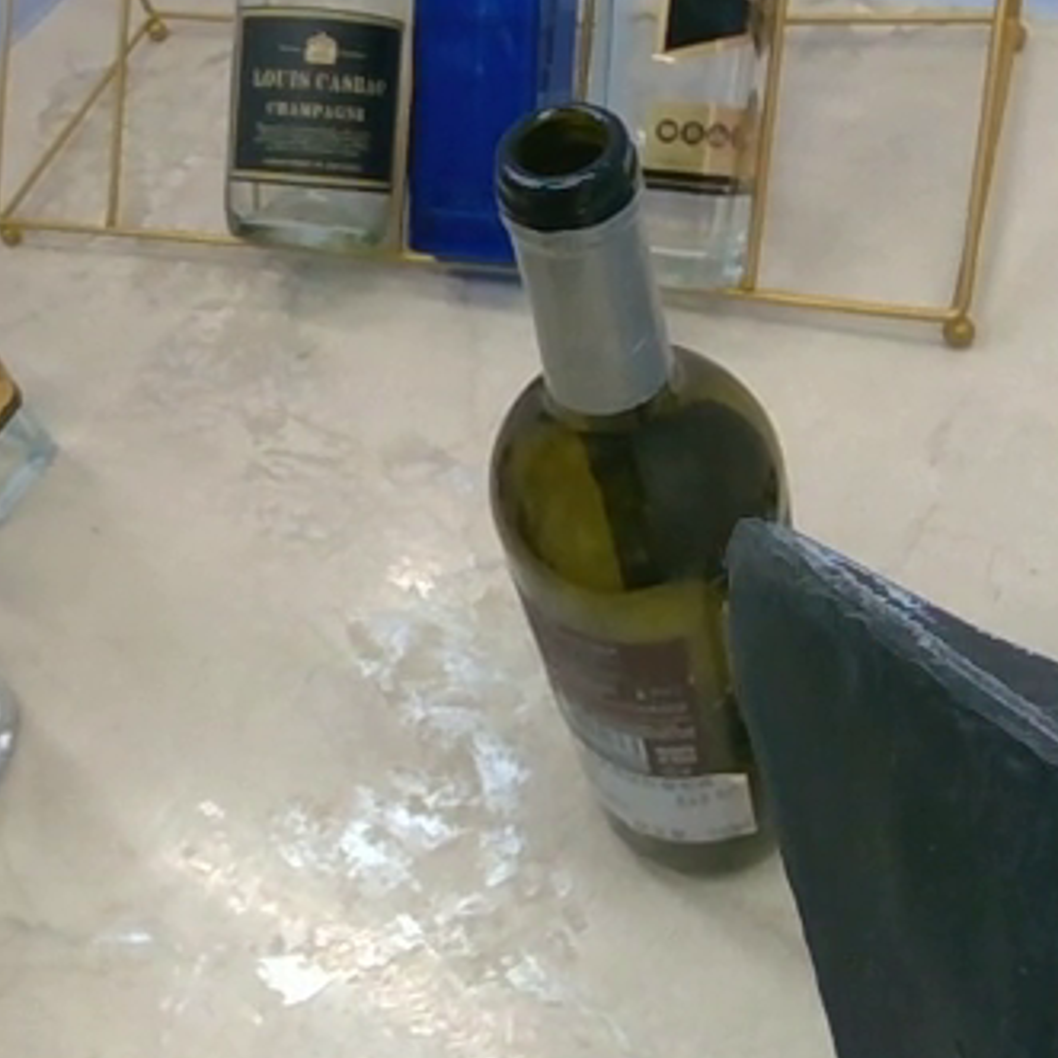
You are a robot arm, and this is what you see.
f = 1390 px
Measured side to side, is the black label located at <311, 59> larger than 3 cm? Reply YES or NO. YES
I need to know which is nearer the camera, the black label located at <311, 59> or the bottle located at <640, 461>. The bottle is closer.
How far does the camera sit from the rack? I'd say 89.2 cm.
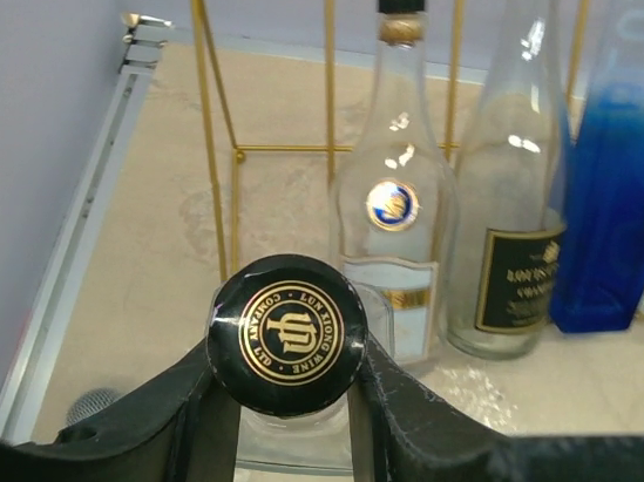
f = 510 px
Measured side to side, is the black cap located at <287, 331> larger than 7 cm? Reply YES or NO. NO
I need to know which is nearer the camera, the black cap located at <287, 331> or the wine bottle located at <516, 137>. The black cap is closer.
